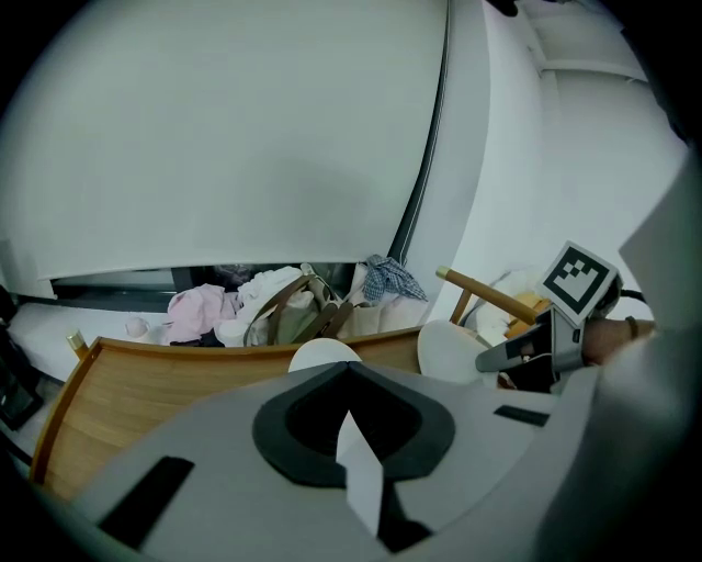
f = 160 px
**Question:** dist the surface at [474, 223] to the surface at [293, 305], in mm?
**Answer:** 675 millimeters

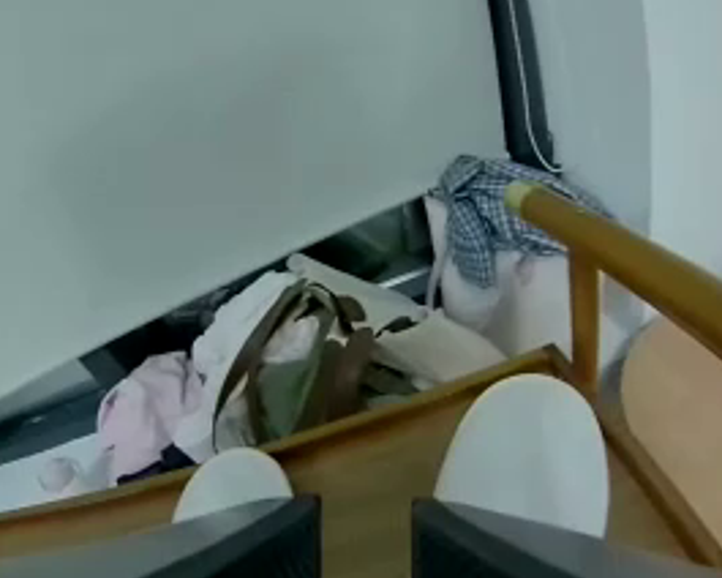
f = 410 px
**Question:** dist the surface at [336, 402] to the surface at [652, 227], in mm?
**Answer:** 452 millimeters

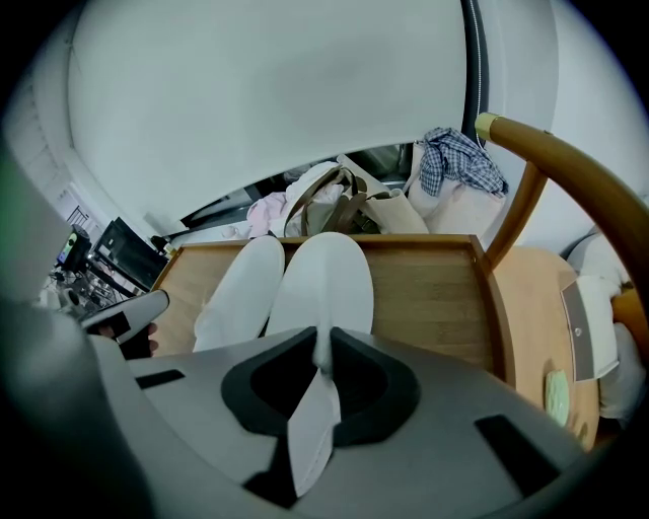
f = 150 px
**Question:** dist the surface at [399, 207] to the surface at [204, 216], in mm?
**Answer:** 1561 millimeters

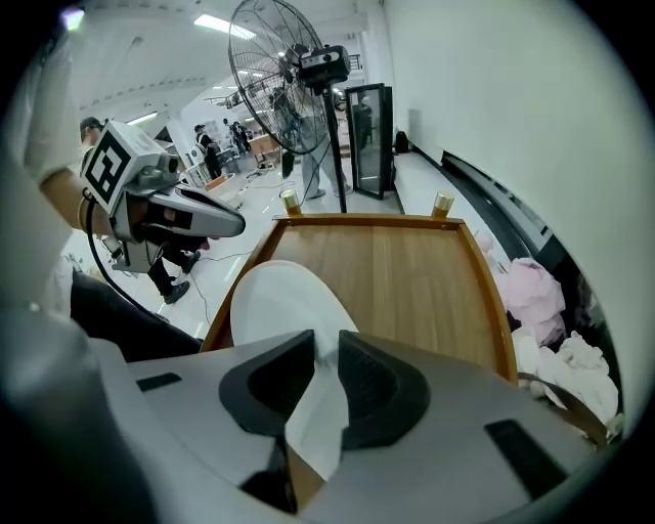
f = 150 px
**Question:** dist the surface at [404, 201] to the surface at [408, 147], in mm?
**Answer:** 878 millimeters

